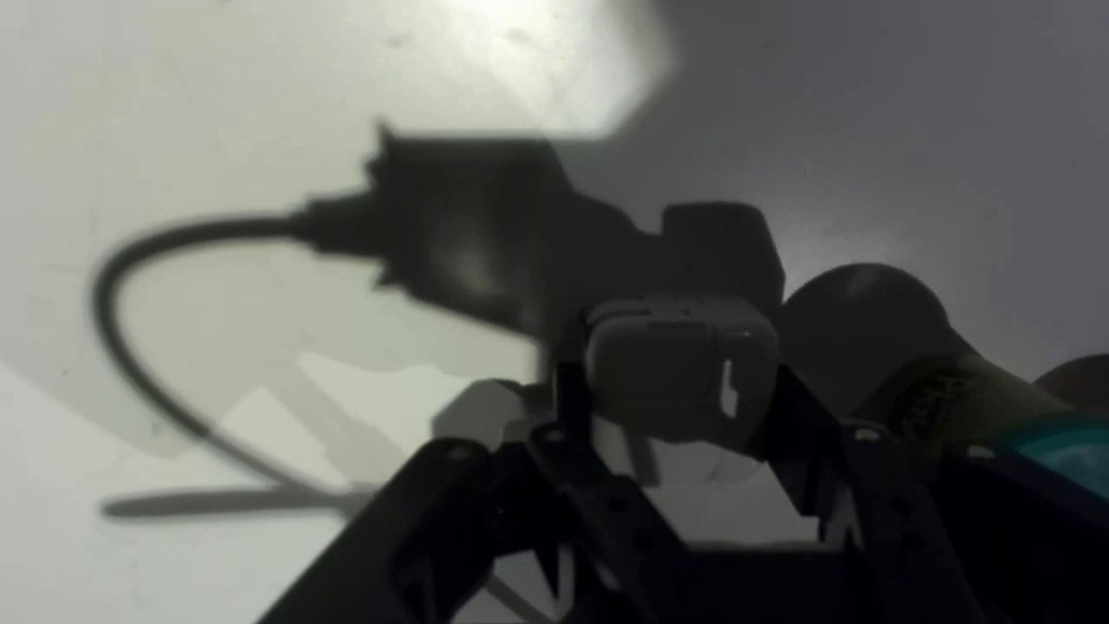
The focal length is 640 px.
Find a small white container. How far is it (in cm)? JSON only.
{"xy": [658, 373], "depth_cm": 14.7}
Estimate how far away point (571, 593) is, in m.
0.10
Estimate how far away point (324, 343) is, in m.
0.17
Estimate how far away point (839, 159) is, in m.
0.16
